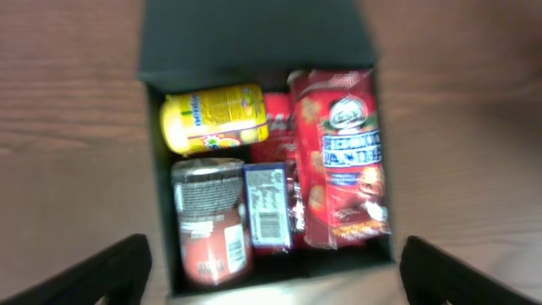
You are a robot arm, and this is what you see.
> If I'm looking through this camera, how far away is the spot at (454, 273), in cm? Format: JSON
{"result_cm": 6.6}
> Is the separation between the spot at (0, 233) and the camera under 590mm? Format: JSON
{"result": true}
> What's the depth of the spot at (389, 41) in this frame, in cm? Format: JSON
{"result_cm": 31.7}
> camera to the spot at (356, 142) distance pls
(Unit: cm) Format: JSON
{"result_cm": 22.6}
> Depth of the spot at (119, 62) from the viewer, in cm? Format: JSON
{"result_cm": 29.0}
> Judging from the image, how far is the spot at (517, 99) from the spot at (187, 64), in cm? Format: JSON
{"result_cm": 38.5}
